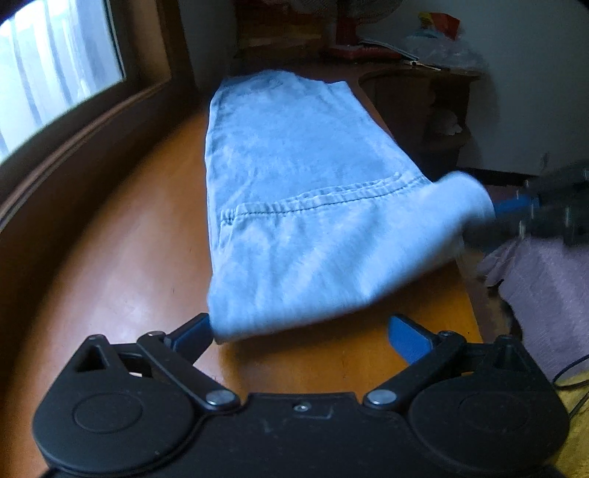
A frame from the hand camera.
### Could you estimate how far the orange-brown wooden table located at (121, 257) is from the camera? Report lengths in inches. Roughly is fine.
approximately 9 in

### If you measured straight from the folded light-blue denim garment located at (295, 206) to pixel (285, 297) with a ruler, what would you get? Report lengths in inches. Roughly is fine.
approximately 4 in

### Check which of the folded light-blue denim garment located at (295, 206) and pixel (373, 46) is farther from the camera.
pixel (373, 46)

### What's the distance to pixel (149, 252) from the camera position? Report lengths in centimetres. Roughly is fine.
approximately 22 cm

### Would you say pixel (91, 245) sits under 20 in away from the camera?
yes

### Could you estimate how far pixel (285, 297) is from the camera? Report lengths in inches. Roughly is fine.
approximately 6 in

